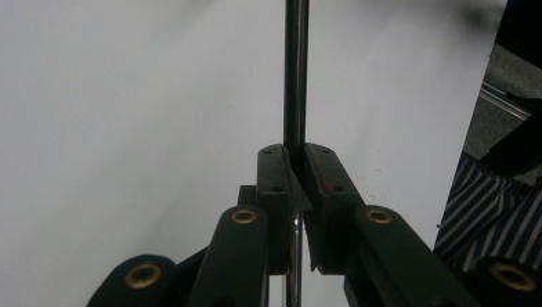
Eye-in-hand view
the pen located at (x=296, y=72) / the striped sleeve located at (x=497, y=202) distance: 356 mm
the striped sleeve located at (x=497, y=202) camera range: 333 mm
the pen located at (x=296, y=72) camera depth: 83 mm
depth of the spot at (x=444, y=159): 252 mm
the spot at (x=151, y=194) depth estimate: 196 mm
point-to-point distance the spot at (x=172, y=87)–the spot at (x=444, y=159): 229 mm
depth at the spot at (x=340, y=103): 253 mm
